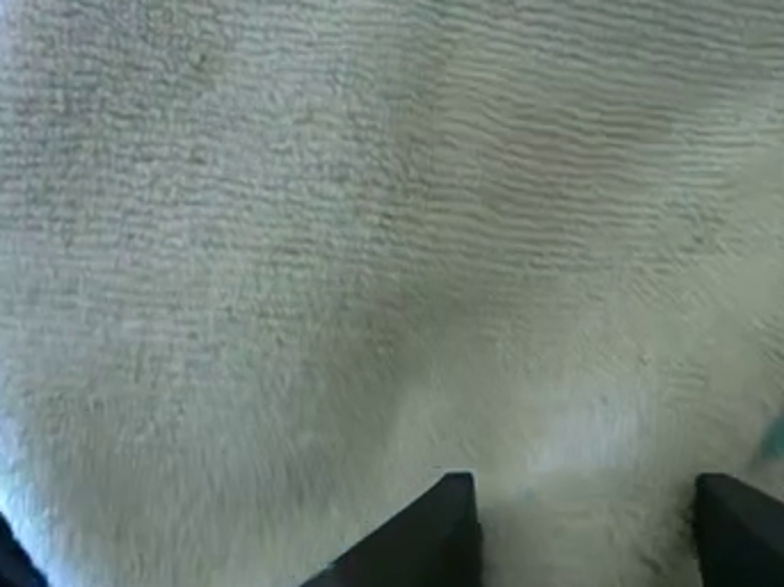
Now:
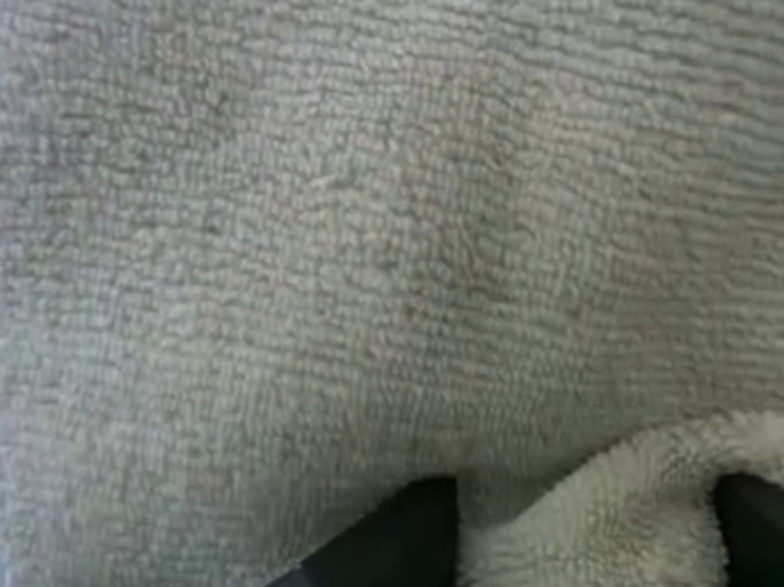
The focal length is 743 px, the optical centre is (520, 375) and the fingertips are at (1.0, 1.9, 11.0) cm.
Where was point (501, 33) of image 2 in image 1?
[418, 5]
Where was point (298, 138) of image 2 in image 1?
[265, 87]
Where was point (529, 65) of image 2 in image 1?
[441, 28]
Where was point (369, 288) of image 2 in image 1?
[327, 196]
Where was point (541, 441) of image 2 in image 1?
[474, 315]
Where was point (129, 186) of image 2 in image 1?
[128, 129]
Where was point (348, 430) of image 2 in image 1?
[312, 305]
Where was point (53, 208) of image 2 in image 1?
[67, 148]
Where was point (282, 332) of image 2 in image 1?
[260, 235]
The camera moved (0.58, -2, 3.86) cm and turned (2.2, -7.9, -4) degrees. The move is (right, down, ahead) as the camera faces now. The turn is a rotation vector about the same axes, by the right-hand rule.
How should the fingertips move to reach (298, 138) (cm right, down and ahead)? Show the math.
Match in image 1: (265, 87)
Lens distortion: small
With the camera's turn undone = (265, 87) rotated by (-2.2, 7.9, 4) degrees = (396, 116)
Disparity in x = 396 - 298 = 98 px
Pixels from centre = 396 - 520 = -124 px
Depth = (focal length * move right - pixels from centre * move ahead) / disparity = (743 * 0.58 - (-124) * 3.86) / 98 = (430.94 - (-478.64)) / 98 = 909.58 / 98 = 9.3 cm
Right of the camera = (x - centre x) * depth / focal length = (298 - 520) * 9.3 / 743 = -2.8 cm
Down from the camera = (y - centre y) * depth / focal length = (138 - 375) * 9.3 / 743 = -3.0 cm
From the fingertips = (right, down, depth) - fingertips = (-2.8, -3.0, 9.3) - (1.0, 1.9, 11.0) = (-3.8, -4.9, -1.7) cm
Between the fingers? no
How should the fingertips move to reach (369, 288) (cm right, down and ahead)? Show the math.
Match in image 1: (327, 196)
Lens distortion: small
With the camera's turn undone = (327, 196) rotated by (-2.2, 7.9, 4) degrees = (446, 221)
Disparity in x = 446 - 369 = 77 px
Pixels from centre = 446 - 520 = -74 px
Depth = (focal length * move right - pixels from centre * move ahead) / disparity = (743 * 0.58 - (-74) * 3.86) / 77 = (430.94 - (-285.64)) / 77 = 716.58 / 77 = 9.3 cm
Right of the camera = (x - centre x) * depth / focal length = (369 - 520) * 9.3 / 743 = -1.9 cm
Down from the camera = (y - centre y) * depth / focal length = (288 - 375) * 9.3 / 743 = -1.1 cm
From the fingertips = (right, down, depth) - fingertips = (-1.9, -1.1, 9.3) - (1.0, 1.9, 11.0) = (-2.9, -3.0, -1.7) cm
Between the fingers? no
